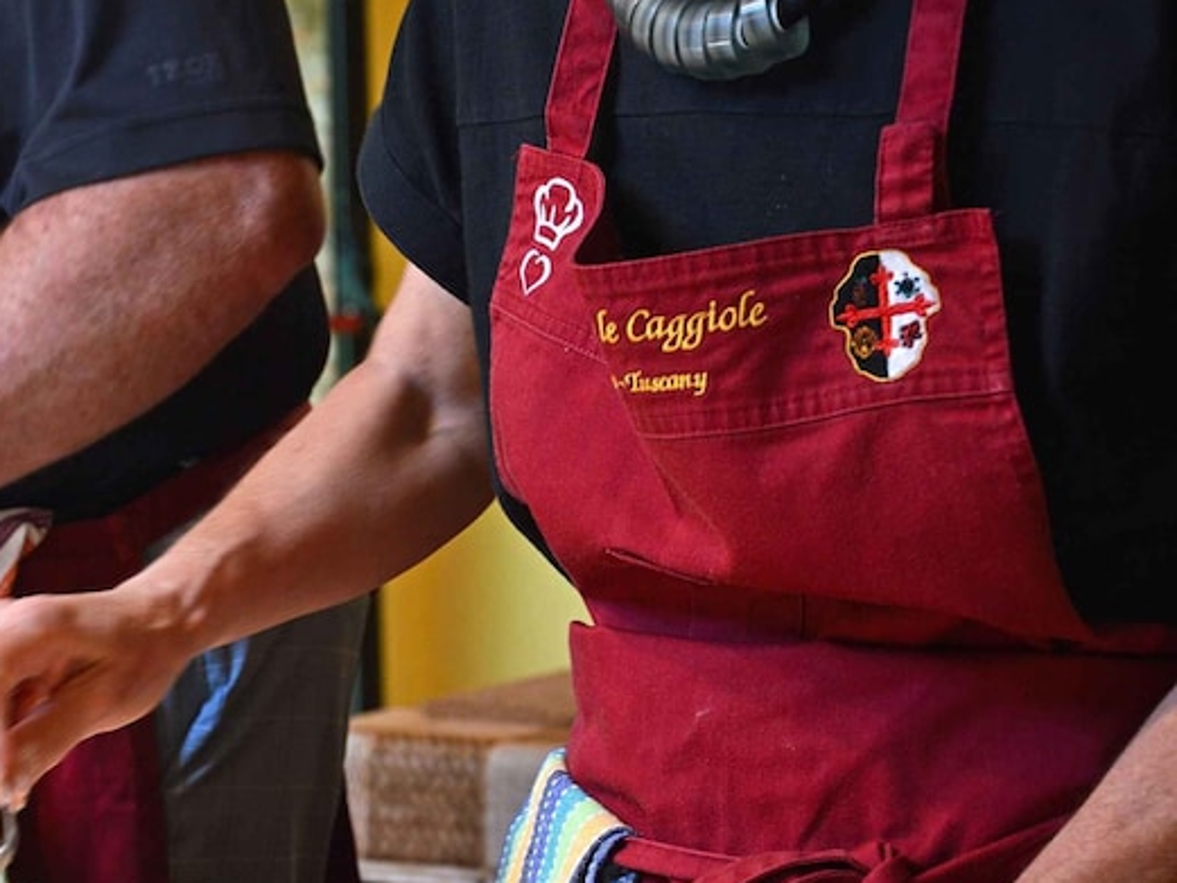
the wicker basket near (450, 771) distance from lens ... 272 cm
